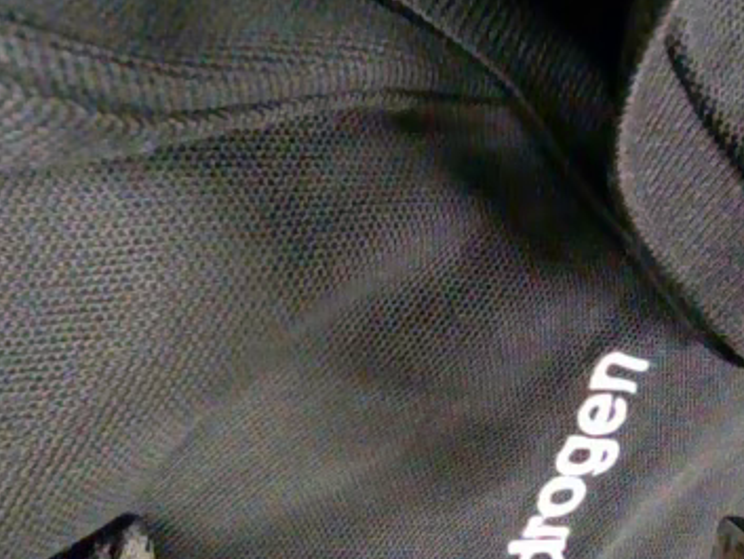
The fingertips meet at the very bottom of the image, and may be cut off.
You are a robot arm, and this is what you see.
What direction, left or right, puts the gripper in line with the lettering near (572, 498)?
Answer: right
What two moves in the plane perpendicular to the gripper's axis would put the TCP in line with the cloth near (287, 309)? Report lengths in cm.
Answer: 1.8 cm left, 3.3 cm up
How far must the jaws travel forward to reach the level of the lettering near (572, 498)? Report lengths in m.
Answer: 0.023 m
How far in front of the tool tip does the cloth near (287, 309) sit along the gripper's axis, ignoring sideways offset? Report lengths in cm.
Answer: 1.0 cm
